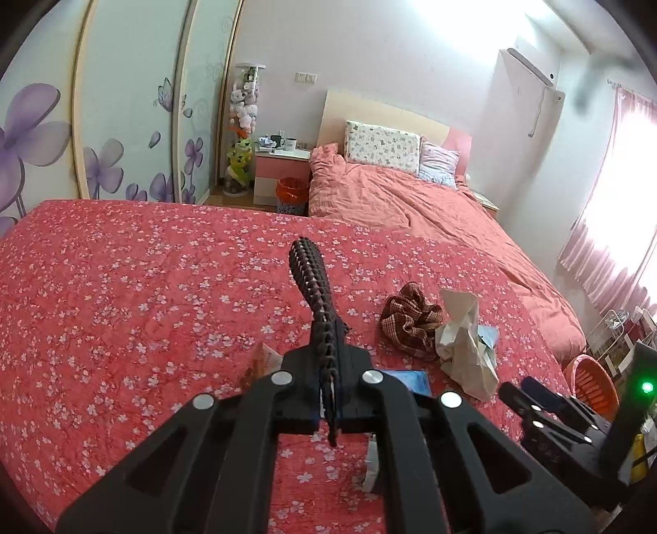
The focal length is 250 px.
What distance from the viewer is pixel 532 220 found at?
225.3 centimetres

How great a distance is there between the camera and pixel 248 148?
181.8 centimetres

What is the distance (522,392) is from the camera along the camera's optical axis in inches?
5.78

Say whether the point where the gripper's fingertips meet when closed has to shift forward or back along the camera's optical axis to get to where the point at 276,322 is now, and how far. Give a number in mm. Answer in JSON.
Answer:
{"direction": "forward", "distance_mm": 132}

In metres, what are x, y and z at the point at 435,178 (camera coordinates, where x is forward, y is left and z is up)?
(1.959, -0.933, 0.786)

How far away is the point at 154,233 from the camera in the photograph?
1.084ft

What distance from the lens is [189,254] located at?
31.3 cm

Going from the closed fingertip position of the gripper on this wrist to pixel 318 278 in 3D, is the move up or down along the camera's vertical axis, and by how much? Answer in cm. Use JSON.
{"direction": "up", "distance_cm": 3.0}

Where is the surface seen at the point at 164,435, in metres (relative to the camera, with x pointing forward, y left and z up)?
(0.047, 0.045, -0.046)

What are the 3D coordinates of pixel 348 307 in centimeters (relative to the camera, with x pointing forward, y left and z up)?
(30.2, -2.4, -4.6)

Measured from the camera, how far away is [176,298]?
25.0cm

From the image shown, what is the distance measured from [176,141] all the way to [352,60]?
1.545m

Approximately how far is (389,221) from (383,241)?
687 millimetres

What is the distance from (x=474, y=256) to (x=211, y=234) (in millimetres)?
526

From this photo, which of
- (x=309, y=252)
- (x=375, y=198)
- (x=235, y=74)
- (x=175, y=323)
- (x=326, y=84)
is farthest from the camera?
(x=326, y=84)

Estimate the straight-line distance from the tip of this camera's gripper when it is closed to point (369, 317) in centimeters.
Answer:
17.4

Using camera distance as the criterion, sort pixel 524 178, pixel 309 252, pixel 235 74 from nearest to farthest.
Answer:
pixel 309 252, pixel 235 74, pixel 524 178

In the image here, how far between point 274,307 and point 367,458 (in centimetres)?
18.5

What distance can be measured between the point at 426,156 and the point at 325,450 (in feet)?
7.584

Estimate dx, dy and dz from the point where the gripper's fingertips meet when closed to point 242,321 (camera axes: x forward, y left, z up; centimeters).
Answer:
(12.1, 8.9, -2.1)

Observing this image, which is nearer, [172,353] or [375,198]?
[172,353]

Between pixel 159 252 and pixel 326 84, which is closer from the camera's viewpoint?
pixel 159 252

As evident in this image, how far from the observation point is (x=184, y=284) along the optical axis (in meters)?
0.271

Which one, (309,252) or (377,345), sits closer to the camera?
(309,252)

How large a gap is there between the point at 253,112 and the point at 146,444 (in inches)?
85.51

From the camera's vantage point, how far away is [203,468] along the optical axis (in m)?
0.043

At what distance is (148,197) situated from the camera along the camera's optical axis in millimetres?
1059
